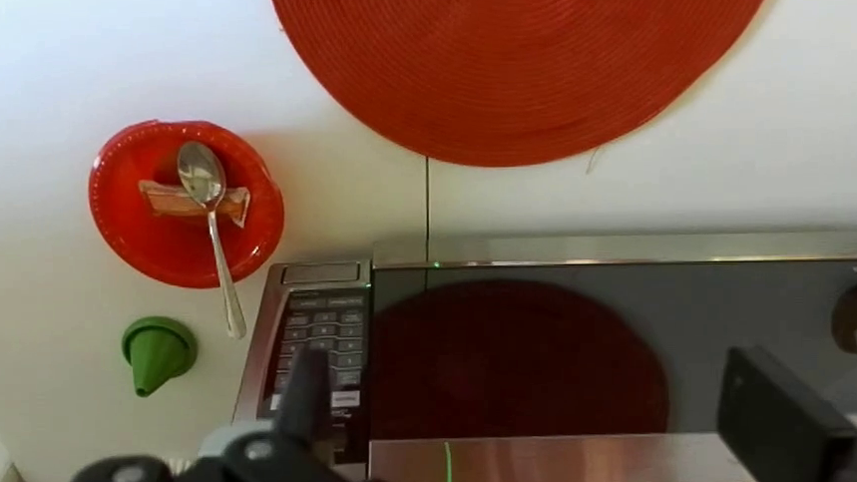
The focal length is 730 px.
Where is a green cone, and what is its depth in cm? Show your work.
Location: (158, 352)
Endpoints: (127, 362), (196, 340)
Size in the image = √((196 − 127)² + (362 − 340)²) = 72 px
True size ≈ 6.6 cm
Depth = focal length × true size ÷ size in the image = 730 × 6.6 ÷ 72 = 66.9 cm
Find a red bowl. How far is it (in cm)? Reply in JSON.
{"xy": [185, 249], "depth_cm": 61.8}
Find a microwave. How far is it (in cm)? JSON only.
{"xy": [549, 464], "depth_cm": 40.1}
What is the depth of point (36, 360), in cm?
72.3
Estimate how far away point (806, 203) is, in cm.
64.3
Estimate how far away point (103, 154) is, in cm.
56.2
